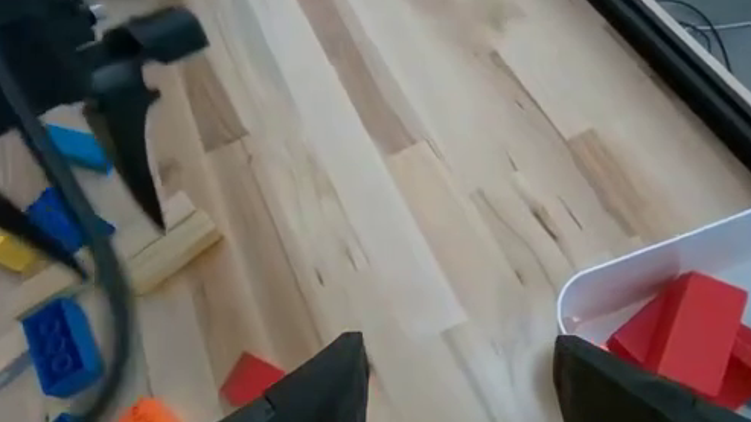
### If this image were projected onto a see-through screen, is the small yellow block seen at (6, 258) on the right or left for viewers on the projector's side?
left

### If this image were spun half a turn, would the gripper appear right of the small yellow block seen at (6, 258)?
no

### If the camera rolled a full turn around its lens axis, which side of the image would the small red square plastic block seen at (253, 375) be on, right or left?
left

